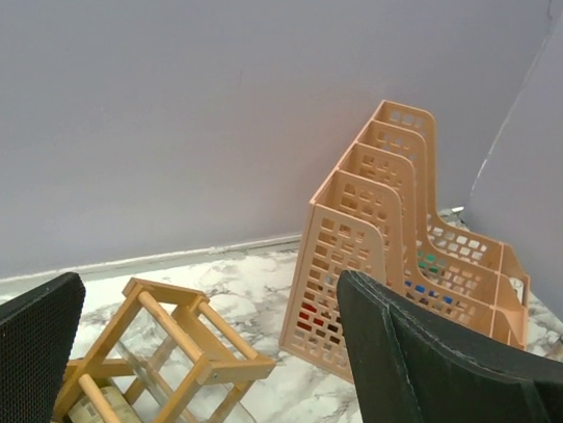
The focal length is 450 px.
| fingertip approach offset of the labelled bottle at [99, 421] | 5.9 cm. |
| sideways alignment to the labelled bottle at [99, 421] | Left by 12.7 cm. |
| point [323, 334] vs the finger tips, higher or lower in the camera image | Lower. |
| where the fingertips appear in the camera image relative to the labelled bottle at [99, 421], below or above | Above. |
